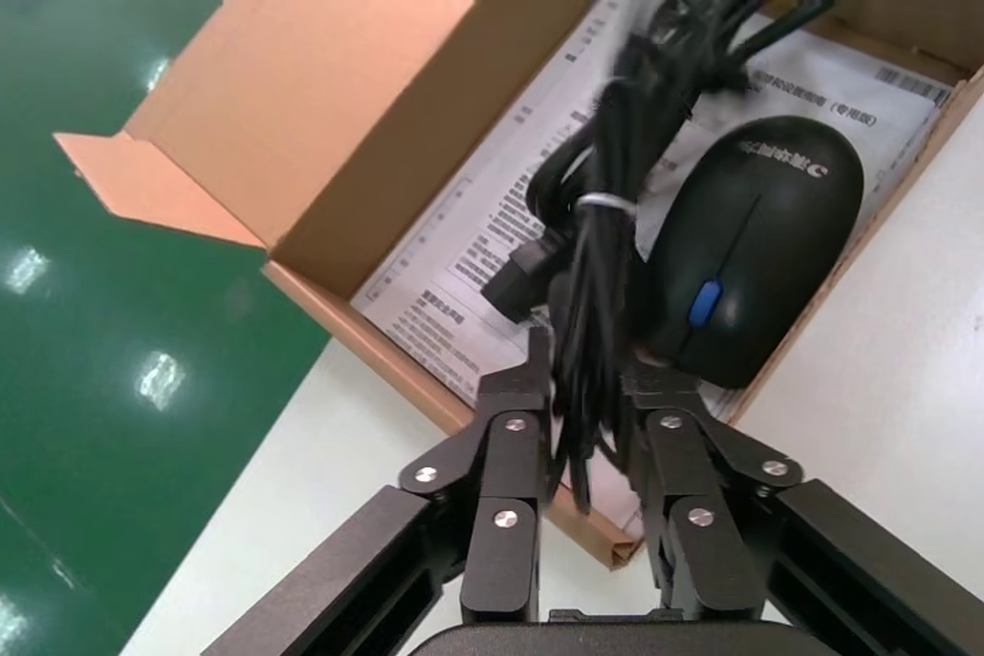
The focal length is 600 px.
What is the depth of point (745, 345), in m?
0.20
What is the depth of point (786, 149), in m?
0.20
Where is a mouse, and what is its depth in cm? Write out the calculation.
Pixel: (757, 258)
Endpoints: (674, 203), (820, 283)
Span in the image = sqrt((820 - 674)^2 + (283 - 203)^2) = 166 px
True span: about 5.8 cm
Distance = focal length * true span / span in the image = 600 * 5.8 / 166 = 21.0 cm
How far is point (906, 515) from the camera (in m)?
0.19
